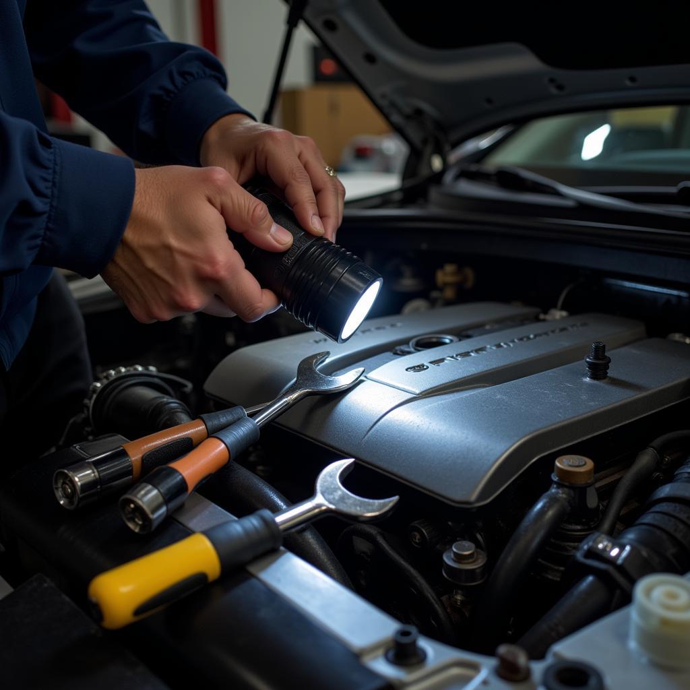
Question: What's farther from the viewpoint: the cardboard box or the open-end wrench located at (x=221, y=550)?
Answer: the cardboard box

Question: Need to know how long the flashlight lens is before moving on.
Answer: ~5.3 cm

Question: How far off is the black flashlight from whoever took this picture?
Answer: ~82.9 cm

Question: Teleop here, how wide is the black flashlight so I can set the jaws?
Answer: ~5.8 cm

